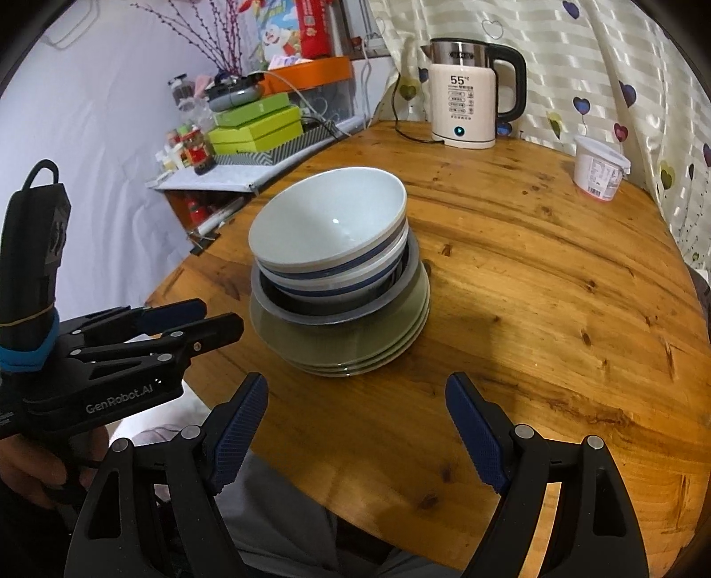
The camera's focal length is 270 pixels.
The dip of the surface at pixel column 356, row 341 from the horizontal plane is 5 degrees.
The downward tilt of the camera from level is 47 degrees.
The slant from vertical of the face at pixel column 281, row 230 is 60 degrees.
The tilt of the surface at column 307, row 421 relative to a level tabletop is 0 degrees.
